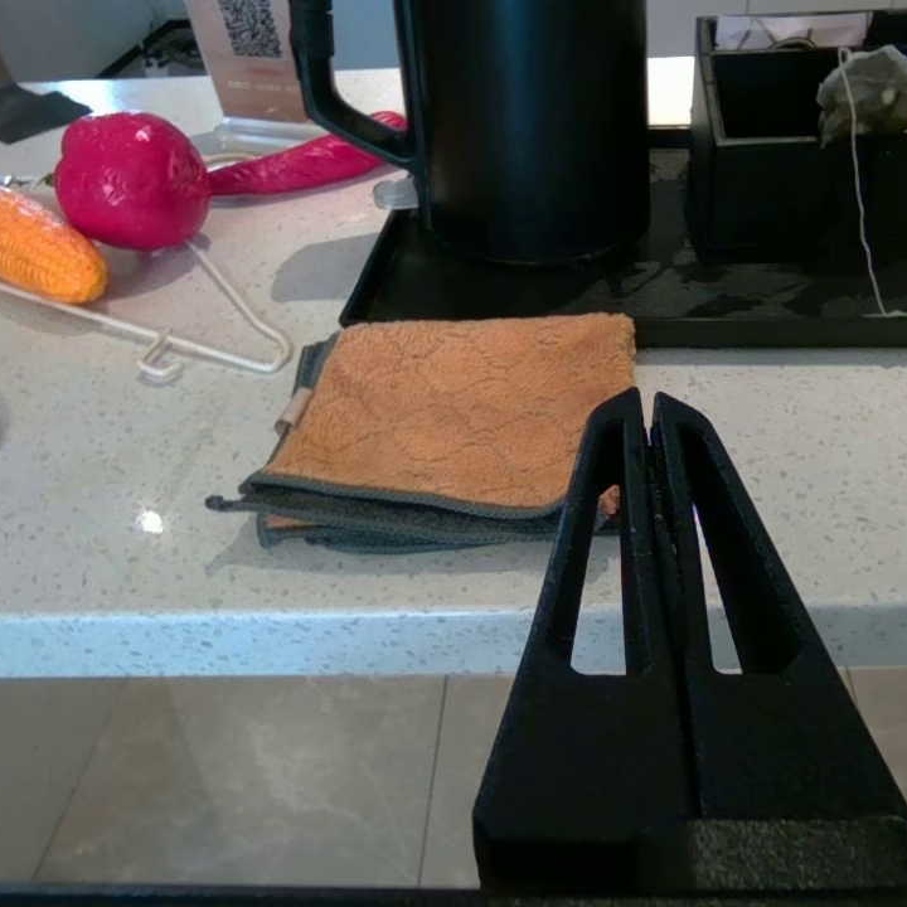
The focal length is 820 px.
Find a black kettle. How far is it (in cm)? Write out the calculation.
Location: (522, 146)
Endpoints: (334, 132), (646, 132)
Size in the image = 646 - 334 = 312 px
Real size: about 17.0 cm
Depth = focal length * real size / size in the image = 820 * 17.0 / 312 = 44.7 cm
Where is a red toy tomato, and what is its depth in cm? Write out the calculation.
Location: (130, 171)
Endpoints: (132, 112), (132, 248)
Size in the image = 248 - 112 = 136 px
Real size: about 7.3 cm
Depth = focal length * real size / size in the image = 820 * 7.3 / 136 = 44.0 cm
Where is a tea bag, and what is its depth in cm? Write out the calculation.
Location: (874, 79)
Endpoints: (861, 53), (874, 132)
Size in the image = sqrt((874 - 861)^2 + (132 - 53)^2) = 80 px
Real size: about 3.9 cm
Depth = focal length * real size / size in the image = 820 * 3.9 / 80 = 40.0 cm
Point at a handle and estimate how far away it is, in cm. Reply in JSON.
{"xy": [388, 142], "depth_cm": 44.9}
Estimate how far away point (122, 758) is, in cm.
113.2
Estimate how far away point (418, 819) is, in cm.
104.8
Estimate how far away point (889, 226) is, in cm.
45.2
